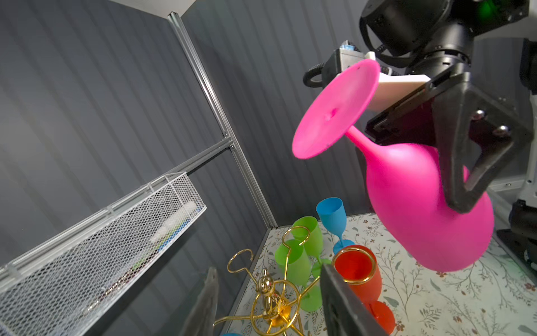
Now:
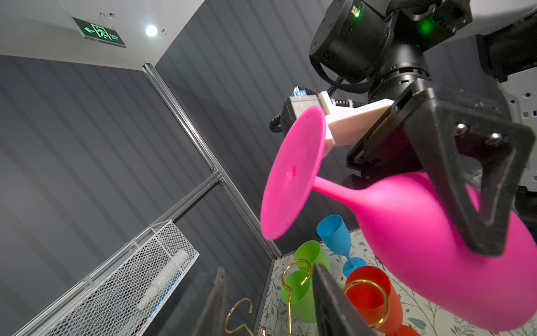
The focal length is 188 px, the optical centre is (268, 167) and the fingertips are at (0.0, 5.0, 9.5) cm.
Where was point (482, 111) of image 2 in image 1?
[502, 104]
